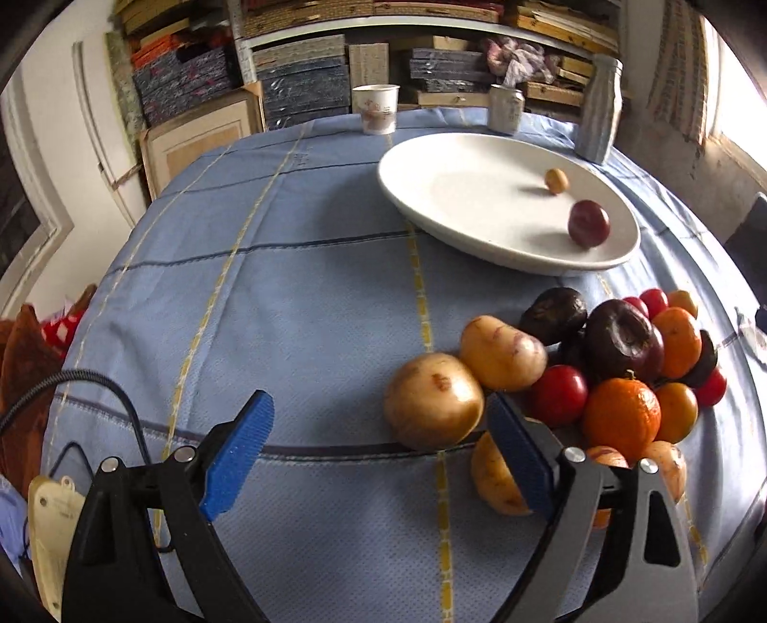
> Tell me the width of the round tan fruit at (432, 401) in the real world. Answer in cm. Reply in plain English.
The round tan fruit at (432, 401) has a width of 4.1cm.
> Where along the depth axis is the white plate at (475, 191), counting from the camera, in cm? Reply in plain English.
Seen from the camera, the white plate at (475, 191) lies at a depth of 26.4cm.
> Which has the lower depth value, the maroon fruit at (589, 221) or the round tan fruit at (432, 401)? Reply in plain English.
When the maroon fruit at (589, 221) and the round tan fruit at (432, 401) are compared by distance to the camera, the closer is the round tan fruit.
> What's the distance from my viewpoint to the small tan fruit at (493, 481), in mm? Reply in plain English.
Measured from the camera, the small tan fruit at (493, 481) is 97mm away.
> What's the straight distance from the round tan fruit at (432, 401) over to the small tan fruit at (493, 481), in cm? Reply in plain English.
Straight-line distance, the round tan fruit at (432, 401) to the small tan fruit at (493, 481): 4.3cm.
